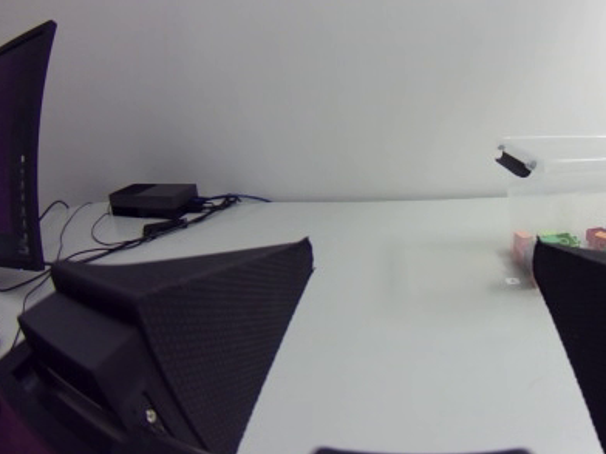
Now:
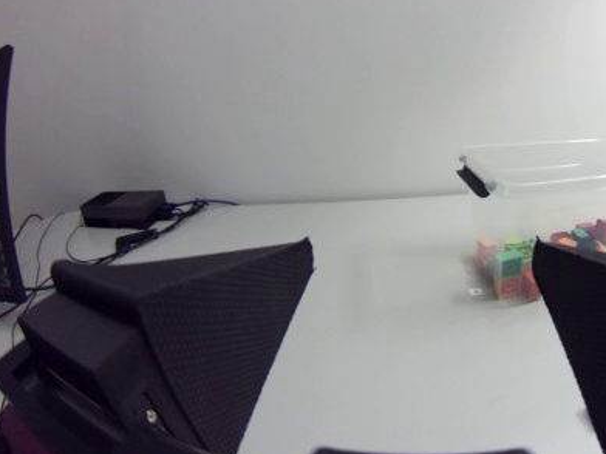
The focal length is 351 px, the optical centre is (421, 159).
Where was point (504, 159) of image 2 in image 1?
[541, 151]
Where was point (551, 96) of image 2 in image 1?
[584, 100]
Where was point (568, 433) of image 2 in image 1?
out of view
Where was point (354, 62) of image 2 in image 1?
[392, 62]
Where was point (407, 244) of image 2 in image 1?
[442, 238]
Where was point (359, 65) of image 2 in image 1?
[397, 65]
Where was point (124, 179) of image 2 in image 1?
[155, 172]
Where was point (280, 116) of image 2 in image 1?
[317, 113]
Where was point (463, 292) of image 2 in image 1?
[499, 282]
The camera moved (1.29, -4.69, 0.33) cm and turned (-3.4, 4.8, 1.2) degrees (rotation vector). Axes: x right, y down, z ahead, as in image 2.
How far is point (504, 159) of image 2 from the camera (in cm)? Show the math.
Match in image 1: (541, 151)
Lens distortion: small
With the camera's turn undone = (541, 151) rotated by (3.4, -4.8, -1.2) degrees = (509, 128)
Parallax in y = 128 - 159 = -31 px
Pixels from centre = 128 - 159 = -31 px
Depth = (focal length × move down - pixels from centre × move ahead) / parallax = (351 × (-4.69) - (-31) × 0.33) / (-31) = (-1646.19 - (-10.23)) / (-31) = -1635.96 / (-31) = 52.8 cm
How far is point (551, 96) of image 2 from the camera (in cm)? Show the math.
Match in image 1: (584, 100)
Lens distortion: too large to triangulate
Depth by eye ≈ 80.5 cm
